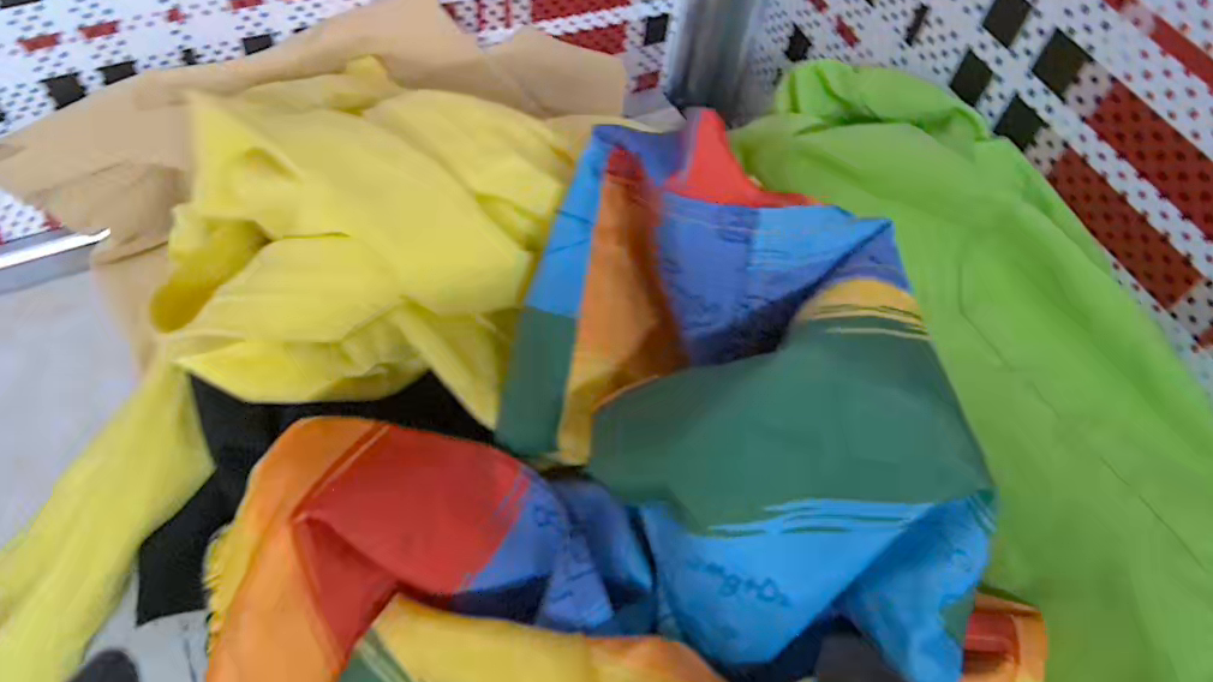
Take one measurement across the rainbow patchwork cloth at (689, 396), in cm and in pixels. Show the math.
Real size ~ 13.8 cm
Edges: (512, 355), (985, 465)
Size in the image = sqrt((985 - 512)**2 + (465 - 355)**2) = 486 px
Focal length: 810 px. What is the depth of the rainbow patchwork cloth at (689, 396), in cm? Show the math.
Distance from the camera = focal length * real size / size in the image = 810 * 13.8 / 486 = 23.0 cm
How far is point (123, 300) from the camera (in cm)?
44.5
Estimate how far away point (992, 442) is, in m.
0.28
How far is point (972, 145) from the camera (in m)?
0.35
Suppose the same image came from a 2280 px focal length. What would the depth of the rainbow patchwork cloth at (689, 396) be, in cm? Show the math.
Distance from the camera = focal length * real size / size in the image = 2280 * 13.8 / 486 = 64.7 cm
